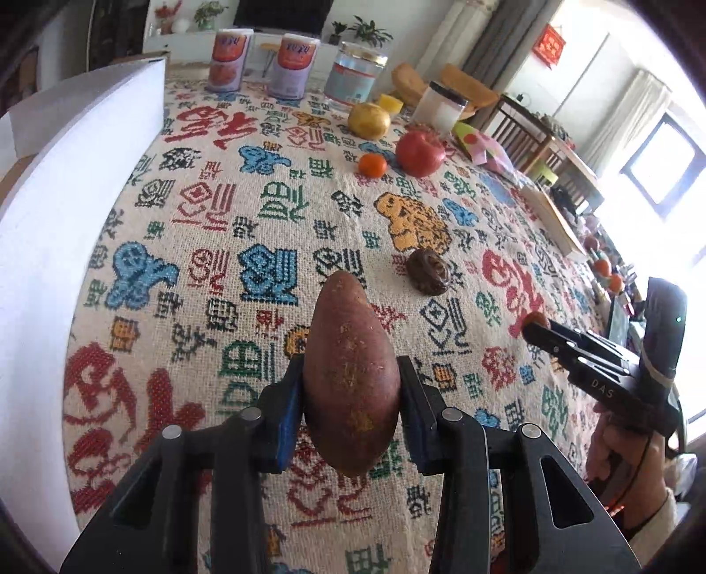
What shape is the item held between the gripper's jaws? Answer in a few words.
a long oval with tapered ends
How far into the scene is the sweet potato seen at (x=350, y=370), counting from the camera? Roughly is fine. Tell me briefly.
The sweet potato seen at (x=350, y=370) sits about 9 centimetres away.
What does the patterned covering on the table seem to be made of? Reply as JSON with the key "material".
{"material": "woven fabric"}
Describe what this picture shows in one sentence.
A black gripper holds a reddish-brown sweet potato over a table with a colorful patterned cloth, with fruit and containers farther back and a hand holding another black gripper at the right.
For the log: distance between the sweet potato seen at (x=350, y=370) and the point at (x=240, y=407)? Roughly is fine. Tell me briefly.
Estimated: 9 centimetres.
